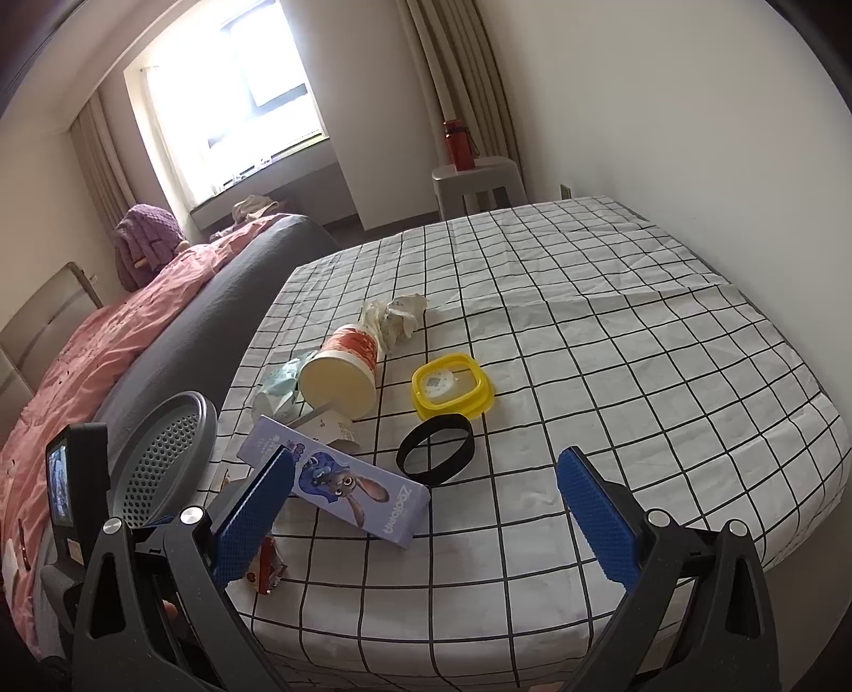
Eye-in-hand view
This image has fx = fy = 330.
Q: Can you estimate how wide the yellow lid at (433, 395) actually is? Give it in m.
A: It measures about 0.069 m.
